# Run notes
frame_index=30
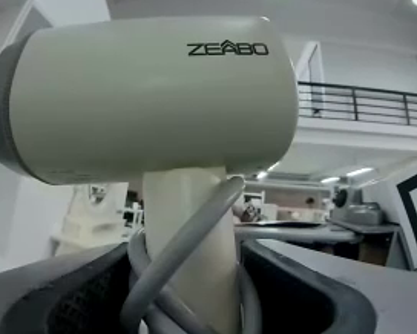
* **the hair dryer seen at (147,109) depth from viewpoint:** 8.3 cm.
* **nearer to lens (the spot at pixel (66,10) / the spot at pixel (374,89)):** The spot at pixel (66,10).
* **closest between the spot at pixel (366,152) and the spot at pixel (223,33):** The spot at pixel (223,33).
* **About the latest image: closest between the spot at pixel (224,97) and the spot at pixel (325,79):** The spot at pixel (224,97).
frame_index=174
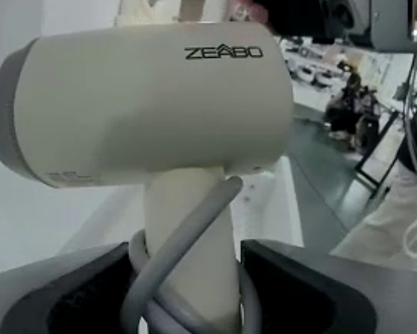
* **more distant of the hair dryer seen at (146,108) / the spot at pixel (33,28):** The spot at pixel (33,28).
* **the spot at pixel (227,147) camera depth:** 9.3 cm.
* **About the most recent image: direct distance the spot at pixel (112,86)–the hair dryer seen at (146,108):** 1.5 cm.
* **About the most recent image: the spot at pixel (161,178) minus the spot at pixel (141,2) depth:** -94.2 cm.
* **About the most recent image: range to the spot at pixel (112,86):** 7.7 cm.
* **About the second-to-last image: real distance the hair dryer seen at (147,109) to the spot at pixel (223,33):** 4.6 cm.
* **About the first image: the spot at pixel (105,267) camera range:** 8.4 cm.
